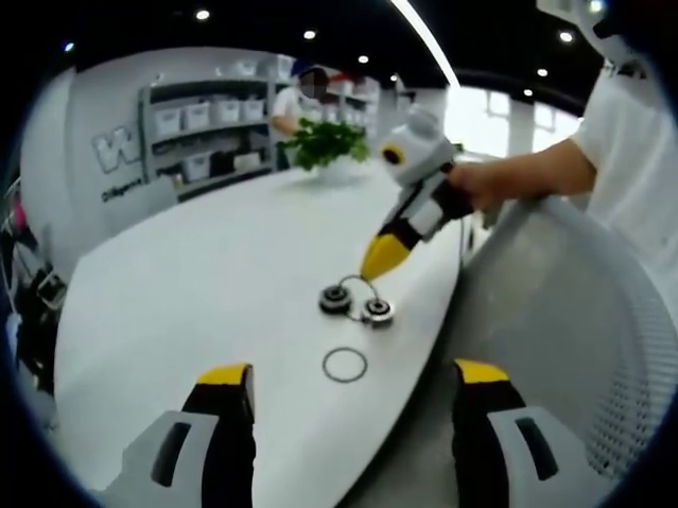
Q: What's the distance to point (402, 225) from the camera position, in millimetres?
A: 207 millimetres
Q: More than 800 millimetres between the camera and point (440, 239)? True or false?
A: false
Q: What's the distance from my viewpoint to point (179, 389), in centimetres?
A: 16.6 centimetres
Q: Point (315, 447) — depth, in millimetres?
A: 134 millimetres
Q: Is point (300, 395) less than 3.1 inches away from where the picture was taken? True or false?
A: false
